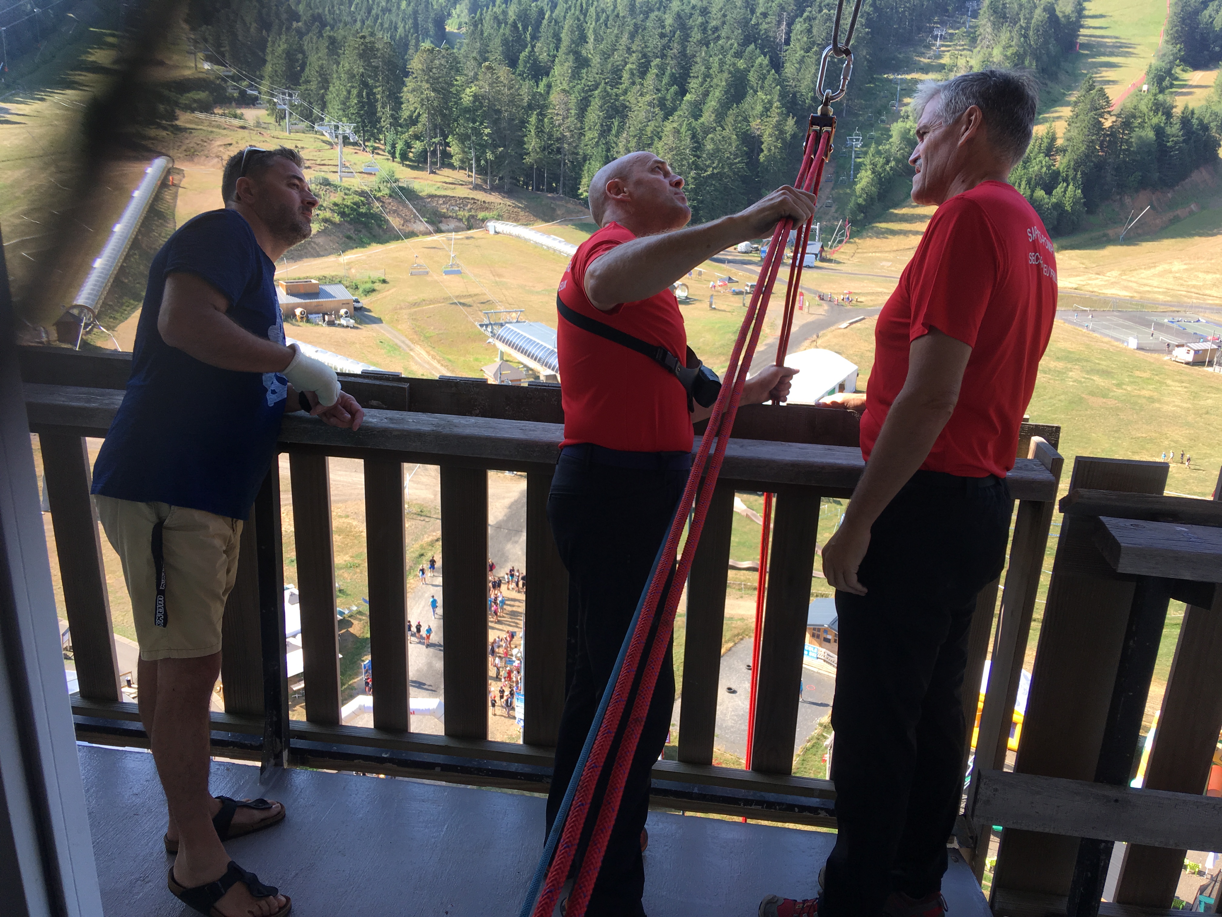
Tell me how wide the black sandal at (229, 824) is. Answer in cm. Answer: 10.1 centimetres
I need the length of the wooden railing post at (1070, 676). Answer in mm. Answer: 1039 millimetres
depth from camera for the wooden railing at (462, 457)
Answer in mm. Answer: 2349 millimetres
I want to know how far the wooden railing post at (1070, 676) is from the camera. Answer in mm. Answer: 2336 millimetres
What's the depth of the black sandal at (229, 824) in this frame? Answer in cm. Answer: 233.7 centimetres
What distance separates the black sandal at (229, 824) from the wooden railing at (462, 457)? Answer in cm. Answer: 103.0 centimetres
